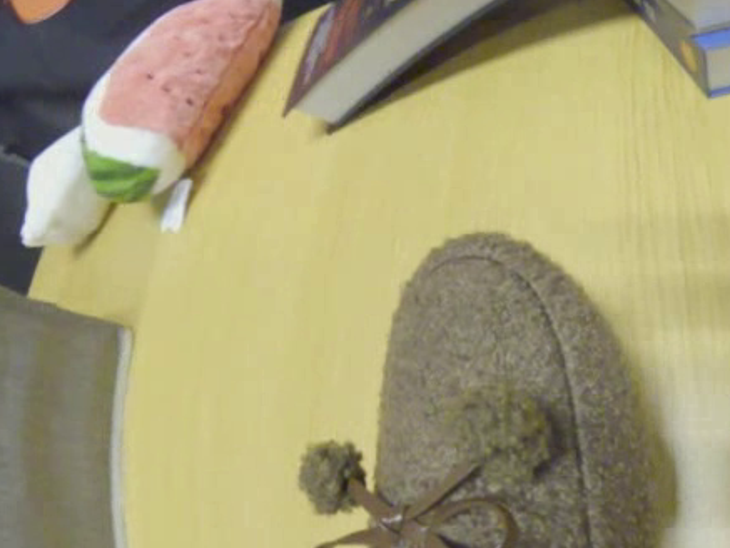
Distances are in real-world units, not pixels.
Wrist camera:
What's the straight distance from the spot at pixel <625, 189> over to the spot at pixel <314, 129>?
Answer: ~25.0 cm.
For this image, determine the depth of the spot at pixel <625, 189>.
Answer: ~22.4 cm.
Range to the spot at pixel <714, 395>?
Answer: ~15.8 cm.
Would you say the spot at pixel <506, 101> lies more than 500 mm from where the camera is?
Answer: No.
